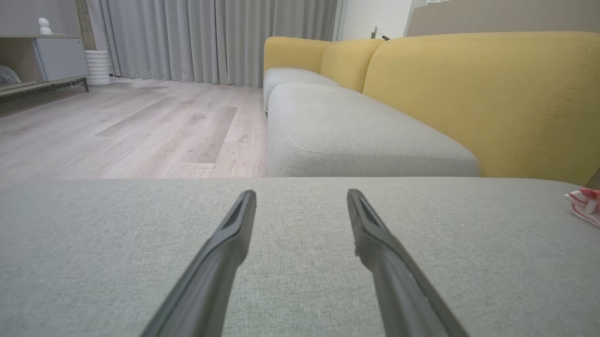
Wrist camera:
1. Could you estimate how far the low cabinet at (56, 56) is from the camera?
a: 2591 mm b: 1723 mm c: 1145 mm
b: 1723 mm
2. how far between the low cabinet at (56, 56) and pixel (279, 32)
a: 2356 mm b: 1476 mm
a: 2356 mm
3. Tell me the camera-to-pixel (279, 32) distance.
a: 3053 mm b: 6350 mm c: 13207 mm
a: 3053 mm
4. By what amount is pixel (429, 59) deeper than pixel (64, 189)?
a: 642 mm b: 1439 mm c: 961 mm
a: 642 mm
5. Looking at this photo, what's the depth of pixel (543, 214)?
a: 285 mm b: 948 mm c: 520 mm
a: 285 mm
